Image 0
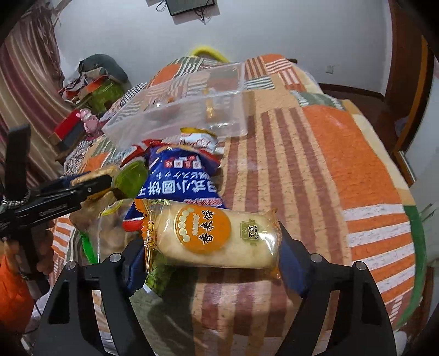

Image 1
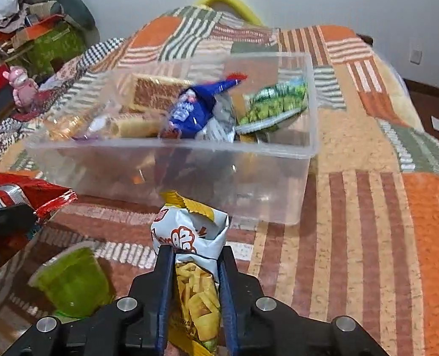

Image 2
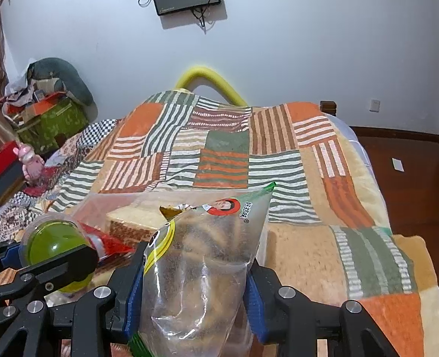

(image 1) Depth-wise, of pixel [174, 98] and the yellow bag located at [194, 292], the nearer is the yellow bag located at [194, 292].
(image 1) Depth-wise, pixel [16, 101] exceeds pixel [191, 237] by 73.7 cm.
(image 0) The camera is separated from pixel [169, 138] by 25.8 cm.
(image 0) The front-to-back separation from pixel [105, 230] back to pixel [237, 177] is 6.3 cm.
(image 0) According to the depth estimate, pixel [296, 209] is 13.6 cm from the camera.
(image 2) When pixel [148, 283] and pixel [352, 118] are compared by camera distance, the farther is pixel [352, 118].
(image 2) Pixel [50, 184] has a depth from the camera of 79.4 cm.
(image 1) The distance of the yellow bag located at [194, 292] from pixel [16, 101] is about 120.9 cm.
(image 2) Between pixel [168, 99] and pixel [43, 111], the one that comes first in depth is pixel [168, 99].
